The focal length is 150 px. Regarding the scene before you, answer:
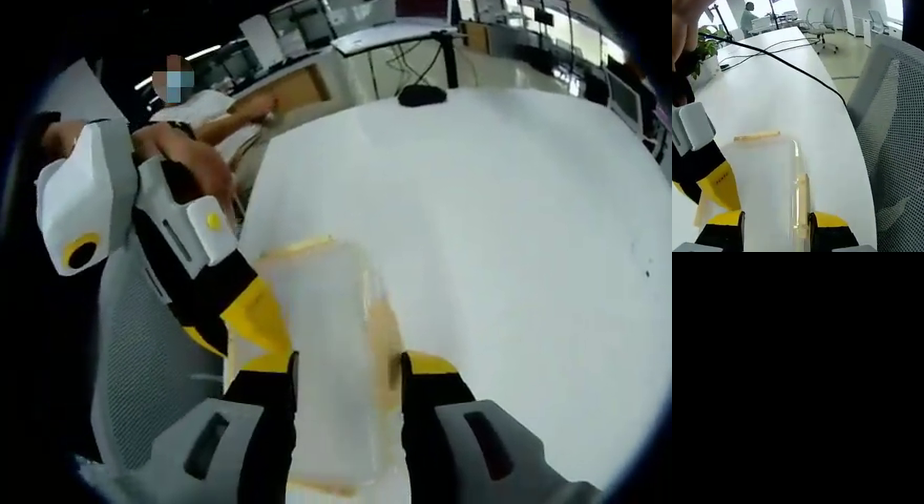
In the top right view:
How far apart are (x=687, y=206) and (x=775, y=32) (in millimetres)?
1617

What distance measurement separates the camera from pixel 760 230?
5.98 inches

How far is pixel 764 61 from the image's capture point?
592 mm

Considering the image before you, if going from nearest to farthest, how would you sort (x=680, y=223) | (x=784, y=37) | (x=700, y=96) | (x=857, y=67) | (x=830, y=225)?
(x=830, y=225)
(x=680, y=223)
(x=700, y=96)
(x=784, y=37)
(x=857, y=67)

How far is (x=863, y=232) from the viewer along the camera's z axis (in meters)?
0.134

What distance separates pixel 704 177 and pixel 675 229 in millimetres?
223

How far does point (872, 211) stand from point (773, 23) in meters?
3.244

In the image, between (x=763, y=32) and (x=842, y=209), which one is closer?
(x=842, y=209)

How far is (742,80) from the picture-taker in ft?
1.617

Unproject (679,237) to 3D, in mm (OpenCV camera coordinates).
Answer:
(-203, 190, 132)

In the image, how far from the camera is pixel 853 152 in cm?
22.1

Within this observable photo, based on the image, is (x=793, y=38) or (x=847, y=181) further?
(x=793, y=38)

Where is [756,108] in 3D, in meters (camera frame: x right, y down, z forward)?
(-0.099, -0.043, 0.342)

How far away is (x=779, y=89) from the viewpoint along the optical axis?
0.389 m

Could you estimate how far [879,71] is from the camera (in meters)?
0.210

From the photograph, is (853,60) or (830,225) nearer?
(830,225)

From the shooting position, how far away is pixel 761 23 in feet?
8.145

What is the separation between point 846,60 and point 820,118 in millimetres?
2579

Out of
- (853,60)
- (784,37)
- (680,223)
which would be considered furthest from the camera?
(853,60)

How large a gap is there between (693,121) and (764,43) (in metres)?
1.032

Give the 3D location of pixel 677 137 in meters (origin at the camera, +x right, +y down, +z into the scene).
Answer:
(-0.083, 0.005, 0.076)

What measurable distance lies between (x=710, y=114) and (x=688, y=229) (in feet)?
1.042

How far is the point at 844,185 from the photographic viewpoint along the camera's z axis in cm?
18.5
